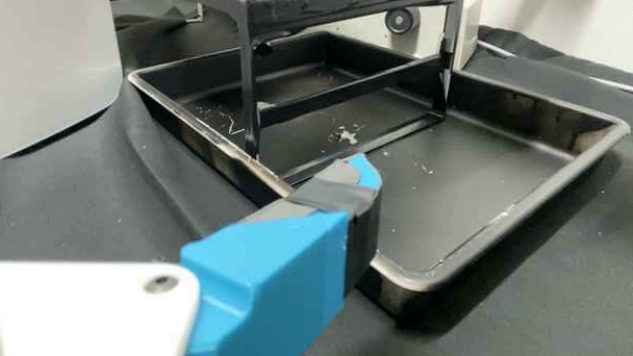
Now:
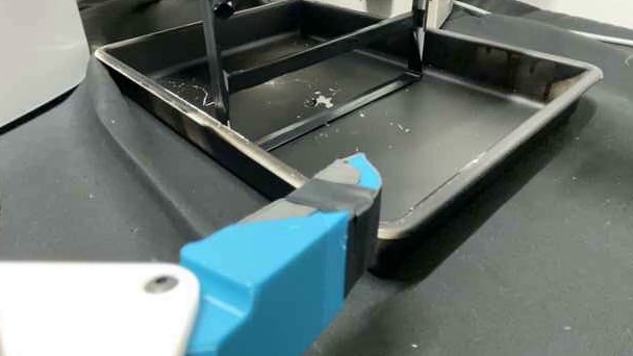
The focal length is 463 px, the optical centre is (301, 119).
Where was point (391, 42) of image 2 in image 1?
[418, 81]
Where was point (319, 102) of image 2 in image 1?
[343, 137]
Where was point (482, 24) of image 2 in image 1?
[506, 66]
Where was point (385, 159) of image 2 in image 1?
[409, 202]
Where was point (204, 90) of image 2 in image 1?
[230, 118]
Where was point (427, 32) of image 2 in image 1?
[453, 74]
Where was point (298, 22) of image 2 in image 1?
[323, 53]
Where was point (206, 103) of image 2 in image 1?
[232, 131]
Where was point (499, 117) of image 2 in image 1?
[524, 164]
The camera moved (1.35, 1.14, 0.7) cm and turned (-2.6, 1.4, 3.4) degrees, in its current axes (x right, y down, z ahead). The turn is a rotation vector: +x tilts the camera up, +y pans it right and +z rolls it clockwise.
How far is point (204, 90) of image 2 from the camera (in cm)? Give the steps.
Match in image 1: (230, 118)
Lens distortion: small
Corrected for the turn = (230, 118) rotated by (2.6, -1.4, -3.4) degrees = (218, 102)
Parallax in x = 218 − 204 = 14 px
Pixels from centre = 218 − 301 = -83 px
Depth = (focal length × move right − pixels from centre × move ahead) ÷ parallax = (463 × 1.35 − (-83) × 0.7) ÷ 14 = (625.05 − (-58.1)) ÷ 14 = 683.15 ÷ 14 = 48.8 cm
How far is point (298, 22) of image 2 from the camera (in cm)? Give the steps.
Match in image 1: (323, 53)
Lens distortion: small
Corrected for the turn = (323, 53) rotated by (2.6, -1.4, -3.4) degrees = (307, 31)
Parallax in x = 307 − 298 = 9 px, too small to triangulate
Estimated depth ≈ 64.3 cm
